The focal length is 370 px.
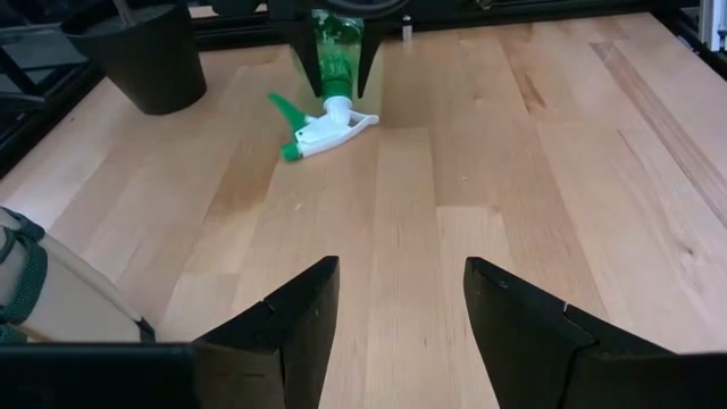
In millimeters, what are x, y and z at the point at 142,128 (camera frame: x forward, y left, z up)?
(401, 247, 87)

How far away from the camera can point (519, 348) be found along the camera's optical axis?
0.075 metres

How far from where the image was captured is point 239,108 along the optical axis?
15.99 inches

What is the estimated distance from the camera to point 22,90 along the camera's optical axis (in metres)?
2.241

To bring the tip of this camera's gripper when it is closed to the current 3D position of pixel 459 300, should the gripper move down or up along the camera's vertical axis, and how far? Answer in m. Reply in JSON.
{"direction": "down", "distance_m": 0.040}

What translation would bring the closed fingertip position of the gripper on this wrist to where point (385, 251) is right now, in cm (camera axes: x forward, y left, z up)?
(15.3, -0.3, -1.2)

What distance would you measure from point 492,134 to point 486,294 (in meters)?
0.270

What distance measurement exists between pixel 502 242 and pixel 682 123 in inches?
8.29

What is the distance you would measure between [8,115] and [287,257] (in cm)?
40.9

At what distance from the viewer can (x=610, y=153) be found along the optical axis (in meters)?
0.300

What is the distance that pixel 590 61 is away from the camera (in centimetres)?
39.1

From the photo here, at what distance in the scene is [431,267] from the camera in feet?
0.819

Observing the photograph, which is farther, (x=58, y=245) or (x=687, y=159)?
(x=687, y=159)

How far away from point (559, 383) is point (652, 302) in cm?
21.1

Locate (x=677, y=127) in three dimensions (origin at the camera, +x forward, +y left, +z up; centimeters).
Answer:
(31.1, -26.6, 6.9)

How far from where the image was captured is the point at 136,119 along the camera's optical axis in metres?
0.415

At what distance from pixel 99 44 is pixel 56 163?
0.438ft

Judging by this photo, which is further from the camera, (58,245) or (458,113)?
(458,113)

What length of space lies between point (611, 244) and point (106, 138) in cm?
48.5

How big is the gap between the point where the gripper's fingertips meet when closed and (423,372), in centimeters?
12.5

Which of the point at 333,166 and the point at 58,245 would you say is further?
the point at 333,166

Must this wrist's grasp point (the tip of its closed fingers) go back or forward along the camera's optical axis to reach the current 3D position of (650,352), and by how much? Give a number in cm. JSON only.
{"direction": "back", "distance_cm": 5.2}

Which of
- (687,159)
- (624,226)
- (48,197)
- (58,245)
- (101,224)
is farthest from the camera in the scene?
(48,197)

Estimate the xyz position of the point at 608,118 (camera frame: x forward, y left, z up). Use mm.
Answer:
(328, -218, 81)

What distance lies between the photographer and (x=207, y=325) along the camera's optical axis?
0.790ft

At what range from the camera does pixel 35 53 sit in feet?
8.791

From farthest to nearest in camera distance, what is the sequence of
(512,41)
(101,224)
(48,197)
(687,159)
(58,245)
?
(512,41)
(48,197)
(101,224)
(687,159)
(58,245)
